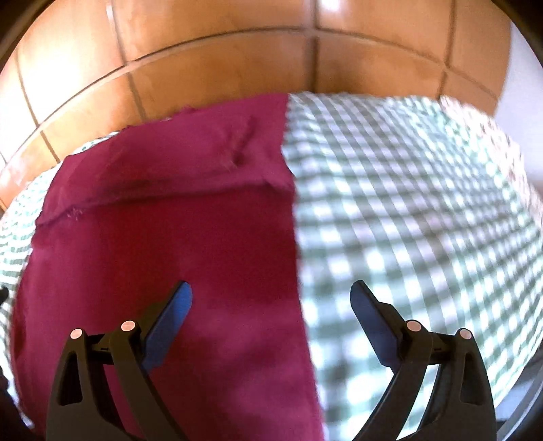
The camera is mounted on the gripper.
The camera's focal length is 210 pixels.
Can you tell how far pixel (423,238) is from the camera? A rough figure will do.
About 15 centimetres.

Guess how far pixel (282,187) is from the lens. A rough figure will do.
About 18 centimetres.

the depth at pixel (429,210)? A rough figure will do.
About 17 centimetres.

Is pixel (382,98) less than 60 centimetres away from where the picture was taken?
Yep.

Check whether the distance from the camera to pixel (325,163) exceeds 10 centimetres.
Yep.

